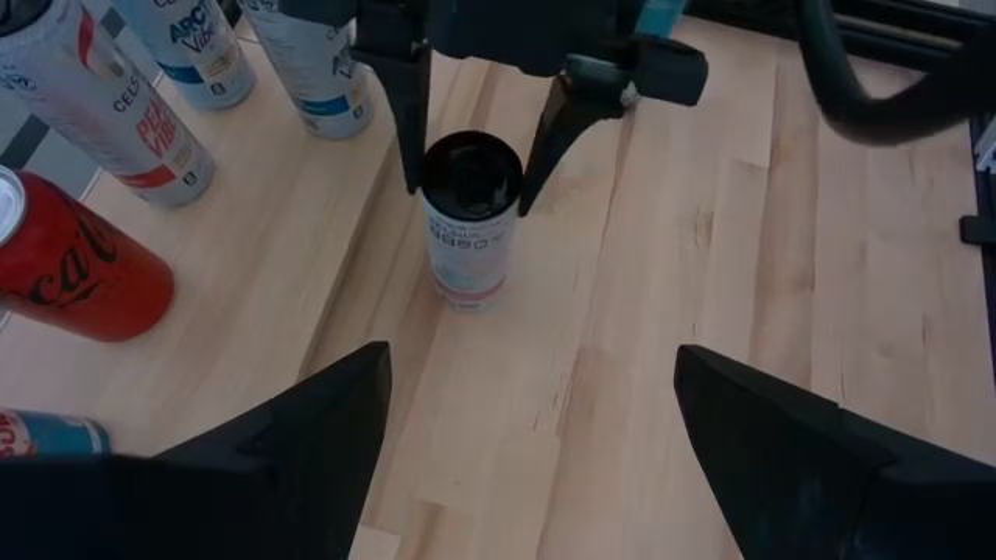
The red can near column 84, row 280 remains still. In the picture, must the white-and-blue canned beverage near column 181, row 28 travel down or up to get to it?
Down
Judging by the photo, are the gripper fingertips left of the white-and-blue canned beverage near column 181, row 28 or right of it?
Right
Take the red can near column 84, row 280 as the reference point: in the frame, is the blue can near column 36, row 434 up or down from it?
Down
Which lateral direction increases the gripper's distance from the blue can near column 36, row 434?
Right
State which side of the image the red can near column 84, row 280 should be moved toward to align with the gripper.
Right
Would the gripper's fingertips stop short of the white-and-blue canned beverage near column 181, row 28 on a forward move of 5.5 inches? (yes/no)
Yes
